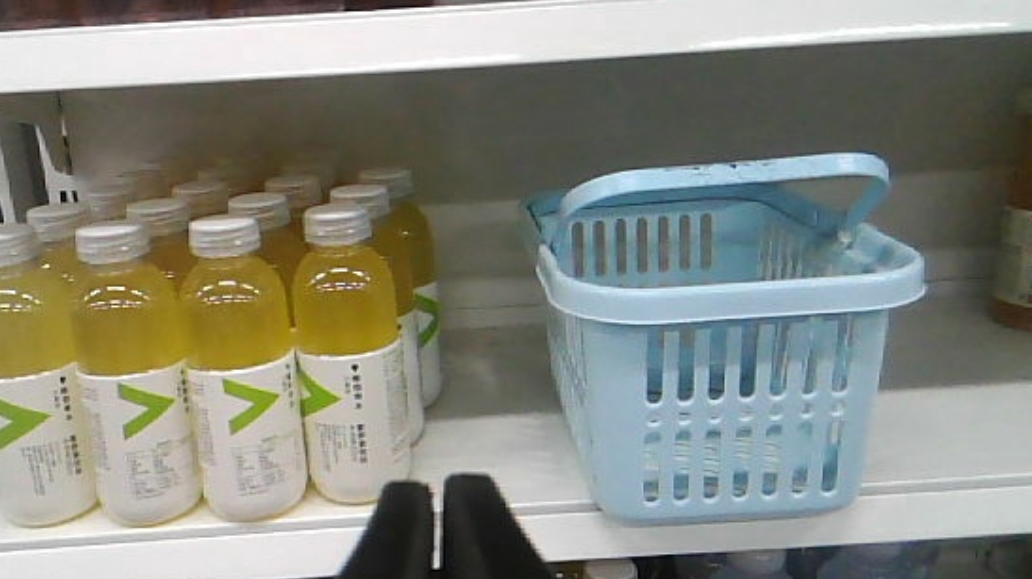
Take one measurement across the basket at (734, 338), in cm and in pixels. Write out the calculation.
Physical size: about 20.3 cm
Opposite edges: (720, 164), (749, 518)
Size in the image = sqrt((749 - 720)^2 + (518 - 164)^2) = 355 px
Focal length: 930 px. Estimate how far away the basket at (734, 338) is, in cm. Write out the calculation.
Distance from the camera = focal length * physical size / size in the image = 930 * 20.3 / 355 = 53.2 cm
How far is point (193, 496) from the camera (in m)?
0.581
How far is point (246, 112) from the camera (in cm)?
84.0
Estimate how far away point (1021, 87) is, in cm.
83.6
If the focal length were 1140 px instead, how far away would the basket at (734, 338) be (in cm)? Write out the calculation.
Distance from the camera = focal length * physical size / size in the image = 1140 * 20.3 / 355 = 65.2 cm
